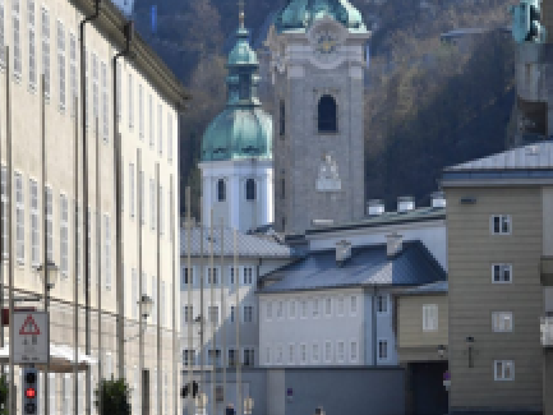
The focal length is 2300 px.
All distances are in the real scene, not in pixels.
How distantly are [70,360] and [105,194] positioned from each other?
21.4m

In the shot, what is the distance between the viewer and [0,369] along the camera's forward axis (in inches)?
1790

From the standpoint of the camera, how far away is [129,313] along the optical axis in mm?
67568

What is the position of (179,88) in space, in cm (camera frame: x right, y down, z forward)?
(-332, -406, 7871)

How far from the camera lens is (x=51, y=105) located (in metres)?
54.1

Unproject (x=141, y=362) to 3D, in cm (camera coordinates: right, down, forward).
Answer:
(-399, 455, 6802)

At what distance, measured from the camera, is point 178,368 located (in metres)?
77.1

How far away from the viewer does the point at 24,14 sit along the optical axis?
5155 cm

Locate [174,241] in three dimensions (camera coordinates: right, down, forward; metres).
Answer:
(-3.52, 1.19, 79.41)

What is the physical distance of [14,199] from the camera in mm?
49135

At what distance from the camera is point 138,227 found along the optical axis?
69.7 m

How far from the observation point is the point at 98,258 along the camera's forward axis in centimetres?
5927

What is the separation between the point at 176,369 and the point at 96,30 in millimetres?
18085

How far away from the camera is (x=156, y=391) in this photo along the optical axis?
70.8 meters
